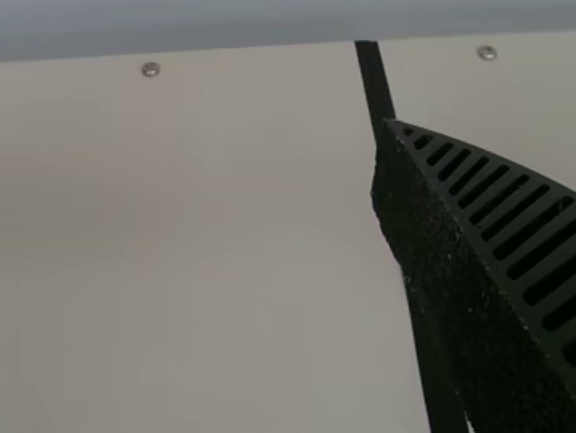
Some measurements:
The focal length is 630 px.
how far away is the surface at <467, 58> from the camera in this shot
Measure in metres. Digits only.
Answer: 0.485
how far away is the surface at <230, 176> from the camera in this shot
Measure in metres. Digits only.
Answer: 0.425
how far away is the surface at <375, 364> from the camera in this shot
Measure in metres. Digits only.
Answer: 0.367
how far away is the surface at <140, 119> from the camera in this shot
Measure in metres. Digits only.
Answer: 0.447
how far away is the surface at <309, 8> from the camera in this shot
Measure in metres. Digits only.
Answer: 0.526
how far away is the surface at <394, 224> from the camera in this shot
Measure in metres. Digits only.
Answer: 0.118
